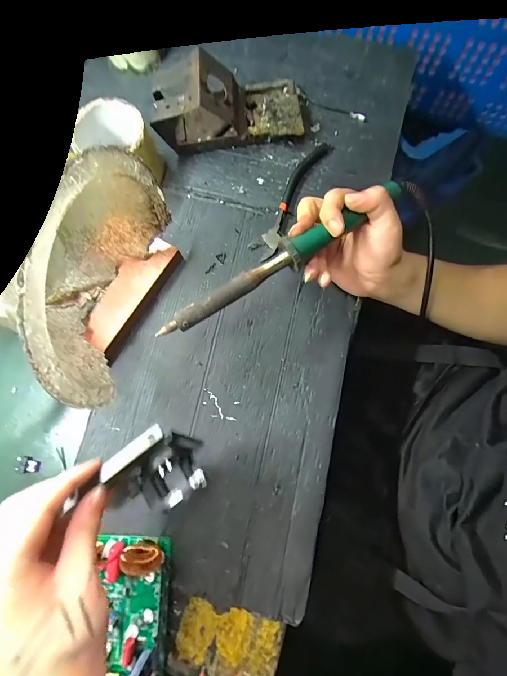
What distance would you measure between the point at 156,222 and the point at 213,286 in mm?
90

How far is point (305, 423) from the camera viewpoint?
354 millimetres

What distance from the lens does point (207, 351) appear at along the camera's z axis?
376 mm

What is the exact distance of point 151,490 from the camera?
275 millimetres

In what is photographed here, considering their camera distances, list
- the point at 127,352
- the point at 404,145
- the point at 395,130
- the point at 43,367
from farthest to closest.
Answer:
the point at 404,145, the point at 395,130, the point at 127,352, the point at 43,367

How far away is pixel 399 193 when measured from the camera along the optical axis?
32.4cm

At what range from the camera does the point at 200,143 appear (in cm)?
42.5

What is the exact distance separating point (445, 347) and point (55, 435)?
476 millimetres

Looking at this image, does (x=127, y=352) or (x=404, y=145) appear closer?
(x=127, y=352)

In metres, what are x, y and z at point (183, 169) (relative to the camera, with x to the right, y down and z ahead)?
(-0.088, -0.213, 0.428)

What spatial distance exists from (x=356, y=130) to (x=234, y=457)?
0.422 meters

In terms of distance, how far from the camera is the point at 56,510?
0.211 m

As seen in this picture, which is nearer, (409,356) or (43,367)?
(43,367)

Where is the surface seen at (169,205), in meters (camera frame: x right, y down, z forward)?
(-0.105, -0.167, 0.425)

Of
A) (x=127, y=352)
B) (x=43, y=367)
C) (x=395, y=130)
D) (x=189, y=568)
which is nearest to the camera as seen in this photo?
(x=43, y=367)

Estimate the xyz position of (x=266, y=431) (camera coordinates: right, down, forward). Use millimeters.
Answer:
(14, 98, 354)

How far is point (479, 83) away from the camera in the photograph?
43.9 centimetres

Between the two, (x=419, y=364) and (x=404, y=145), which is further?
(x=404, y=145)

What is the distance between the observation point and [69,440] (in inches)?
14.33

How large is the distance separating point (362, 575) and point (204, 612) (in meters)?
0.245

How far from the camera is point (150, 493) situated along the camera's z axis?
0.903 feet

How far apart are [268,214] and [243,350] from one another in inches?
6.77

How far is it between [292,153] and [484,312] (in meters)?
0.293
